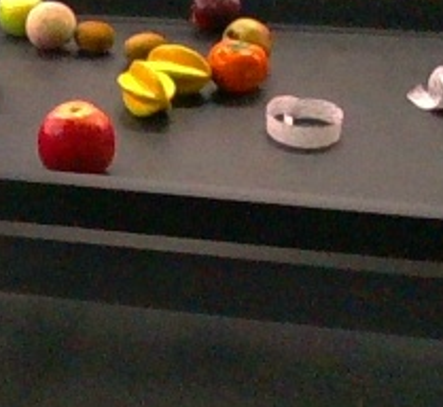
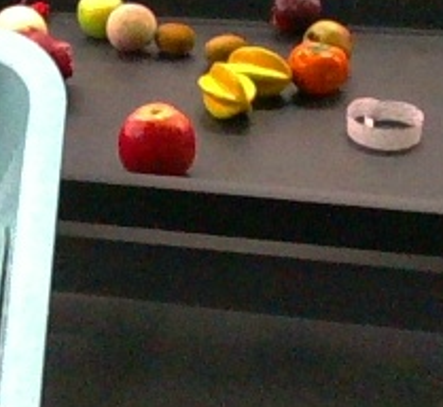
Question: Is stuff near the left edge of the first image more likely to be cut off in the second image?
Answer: no

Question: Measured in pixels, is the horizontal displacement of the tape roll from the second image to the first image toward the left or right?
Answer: left

